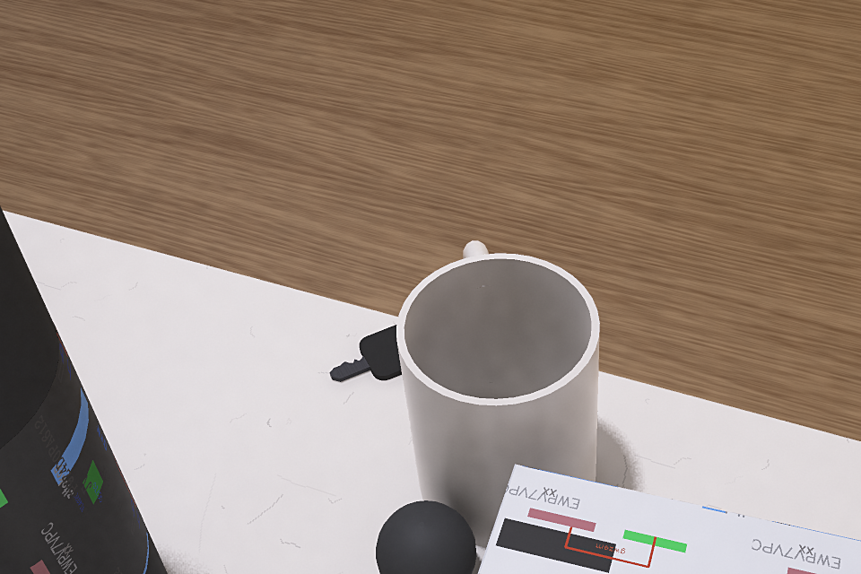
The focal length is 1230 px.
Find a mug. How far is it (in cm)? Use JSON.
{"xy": [498, 354], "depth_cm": 52.9}
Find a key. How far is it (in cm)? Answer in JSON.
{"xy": [373, 358], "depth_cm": 57.8}
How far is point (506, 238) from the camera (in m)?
1.863
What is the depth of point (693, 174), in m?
1.926
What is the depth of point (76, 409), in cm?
40.2
